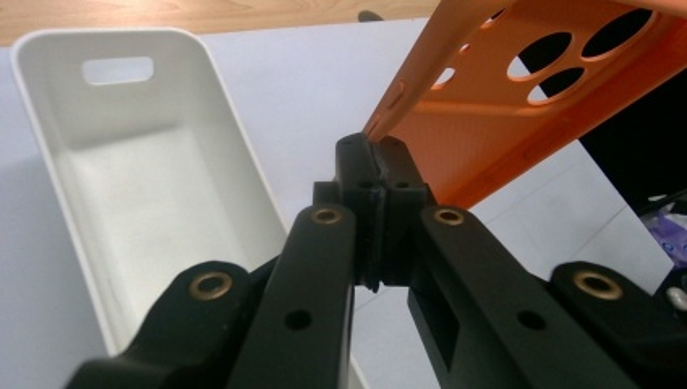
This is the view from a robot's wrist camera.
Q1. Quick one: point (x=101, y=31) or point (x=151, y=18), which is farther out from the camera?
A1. Farther: point (x=151, y=18)

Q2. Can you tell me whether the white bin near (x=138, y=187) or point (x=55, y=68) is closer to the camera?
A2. Point (x=55, y=68) is closer to the camera.

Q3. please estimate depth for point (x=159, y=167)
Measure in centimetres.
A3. Depth: 27.2 centimetres.

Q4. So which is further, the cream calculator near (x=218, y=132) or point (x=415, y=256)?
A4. I can't find the cream calculator in this picture.

